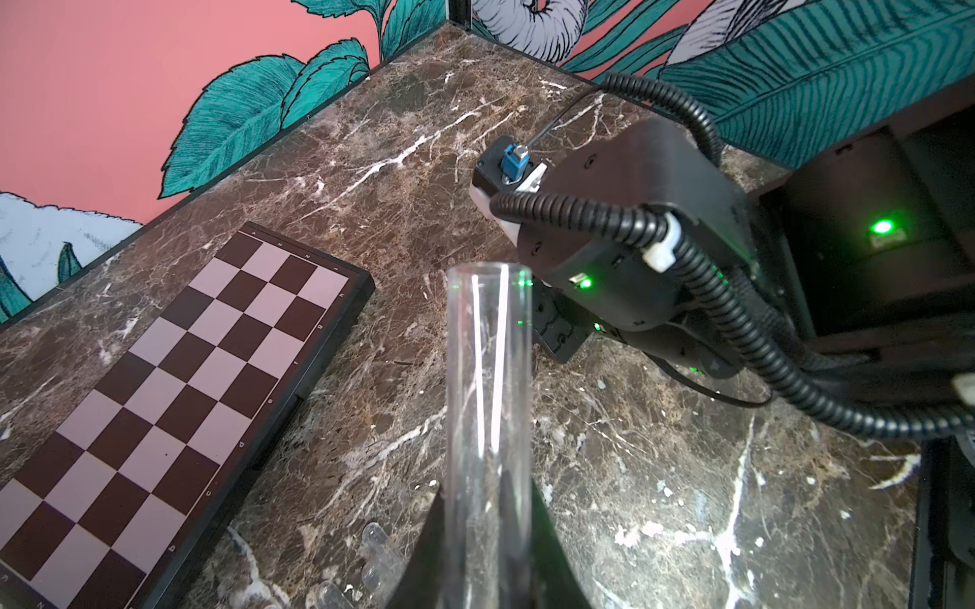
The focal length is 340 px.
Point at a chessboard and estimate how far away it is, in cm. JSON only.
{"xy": [184, 395], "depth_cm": 26.4}
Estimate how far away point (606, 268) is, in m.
0.124
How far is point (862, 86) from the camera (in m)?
0.403
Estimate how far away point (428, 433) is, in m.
0.282
